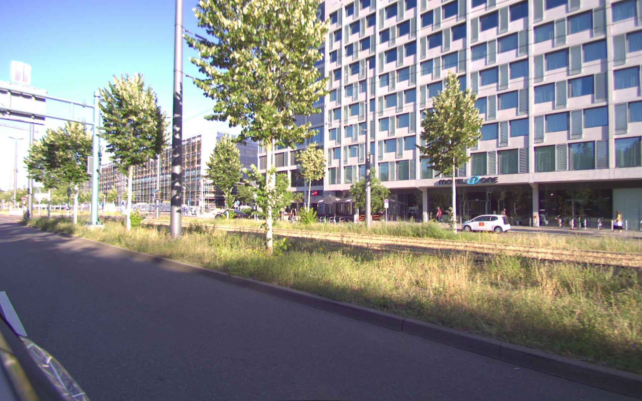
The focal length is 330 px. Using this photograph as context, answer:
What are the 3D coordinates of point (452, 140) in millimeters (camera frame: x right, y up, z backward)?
(6432, 2711, -15704)

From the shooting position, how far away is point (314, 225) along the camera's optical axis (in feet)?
65.9

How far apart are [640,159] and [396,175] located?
21.8m

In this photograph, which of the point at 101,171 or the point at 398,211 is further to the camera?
the point at 398,211

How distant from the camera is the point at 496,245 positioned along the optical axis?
1241 centimetres

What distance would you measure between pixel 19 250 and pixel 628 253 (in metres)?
19.8

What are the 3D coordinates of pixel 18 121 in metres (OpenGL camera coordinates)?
(-14.42, 3.66, -16.15)

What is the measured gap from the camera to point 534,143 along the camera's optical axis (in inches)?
1236

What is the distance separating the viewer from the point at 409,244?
12.5 meters

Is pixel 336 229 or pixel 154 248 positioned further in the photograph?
pixel 336 229

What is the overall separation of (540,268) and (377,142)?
126ft

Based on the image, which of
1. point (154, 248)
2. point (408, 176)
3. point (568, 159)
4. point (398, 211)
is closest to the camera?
point (154, 248)

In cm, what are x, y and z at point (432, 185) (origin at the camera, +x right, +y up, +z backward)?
(1326, 150, -3795)

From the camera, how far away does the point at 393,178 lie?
1634 inches

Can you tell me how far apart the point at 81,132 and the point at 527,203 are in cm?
8320

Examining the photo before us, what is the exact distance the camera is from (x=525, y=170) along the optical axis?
31816 millimetres

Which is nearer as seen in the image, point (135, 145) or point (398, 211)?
point (135, 145)

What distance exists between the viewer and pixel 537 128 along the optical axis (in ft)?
103

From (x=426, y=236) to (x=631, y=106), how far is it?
84.3 feet

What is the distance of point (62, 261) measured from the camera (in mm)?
9072

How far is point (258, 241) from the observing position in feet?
35.3

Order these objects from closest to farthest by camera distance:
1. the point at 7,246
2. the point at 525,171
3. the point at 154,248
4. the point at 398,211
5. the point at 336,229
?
the point at 154,248 < the point at 7,246 < the point at 336,229 < the point at 525,171 < the point at 398,211

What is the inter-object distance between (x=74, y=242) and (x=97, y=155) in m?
6.11
